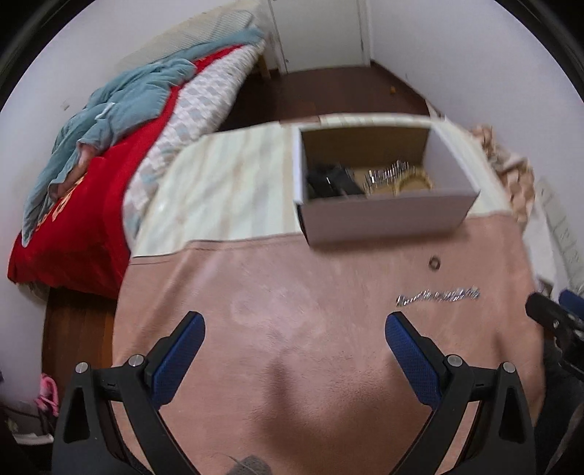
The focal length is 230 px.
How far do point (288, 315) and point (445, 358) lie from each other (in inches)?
6.22

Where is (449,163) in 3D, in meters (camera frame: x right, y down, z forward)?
(0.177, -0.095, 0.196)

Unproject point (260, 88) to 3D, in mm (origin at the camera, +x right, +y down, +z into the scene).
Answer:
(-291, -1381, 1569)

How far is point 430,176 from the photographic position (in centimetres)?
25.0

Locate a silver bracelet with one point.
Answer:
(438, 297)

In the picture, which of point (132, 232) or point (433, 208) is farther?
point (132, 232)

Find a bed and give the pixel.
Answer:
(91,175)

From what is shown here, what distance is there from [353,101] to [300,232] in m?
1.408

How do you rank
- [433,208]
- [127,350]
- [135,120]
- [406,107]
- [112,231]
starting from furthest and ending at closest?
[406,107], [135,120], [112,231], [127,350], [433,208]

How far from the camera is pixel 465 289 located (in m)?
0.182

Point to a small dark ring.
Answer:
(434, 262)

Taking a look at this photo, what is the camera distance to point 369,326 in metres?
0.188

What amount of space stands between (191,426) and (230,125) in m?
1.517

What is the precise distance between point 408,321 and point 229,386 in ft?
0.574

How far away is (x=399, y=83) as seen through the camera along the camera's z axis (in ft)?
4.130

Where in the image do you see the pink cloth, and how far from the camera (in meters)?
[292, 329], 0.200 meters

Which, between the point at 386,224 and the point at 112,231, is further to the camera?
the point at 112,231

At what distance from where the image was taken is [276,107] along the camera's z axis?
1302 mm

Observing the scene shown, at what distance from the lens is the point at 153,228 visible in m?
0.296

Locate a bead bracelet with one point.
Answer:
(414, 176)

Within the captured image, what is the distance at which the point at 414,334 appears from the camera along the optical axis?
0.083 m

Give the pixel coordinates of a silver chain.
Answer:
(386, 173)

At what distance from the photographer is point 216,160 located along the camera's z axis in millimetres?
347
